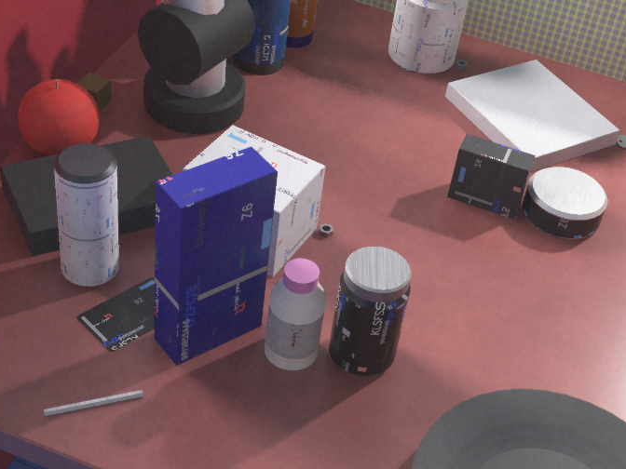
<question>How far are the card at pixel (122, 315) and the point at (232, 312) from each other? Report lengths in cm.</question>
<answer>10.8 cm</answer>
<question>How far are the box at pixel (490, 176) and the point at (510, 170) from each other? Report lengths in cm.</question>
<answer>2.3 cm</answer>
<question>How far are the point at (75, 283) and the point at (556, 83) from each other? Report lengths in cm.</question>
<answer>64.1 cm</answer>
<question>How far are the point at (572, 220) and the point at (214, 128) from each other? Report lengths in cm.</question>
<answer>39.8 cm</answer>
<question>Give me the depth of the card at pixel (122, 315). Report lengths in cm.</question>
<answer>The camera is 99.7 cm from the card at pixel (122, 315).</answer>
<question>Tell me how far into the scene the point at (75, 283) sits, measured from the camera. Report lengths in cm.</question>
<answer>I'd say 101.3 cm.</answer>
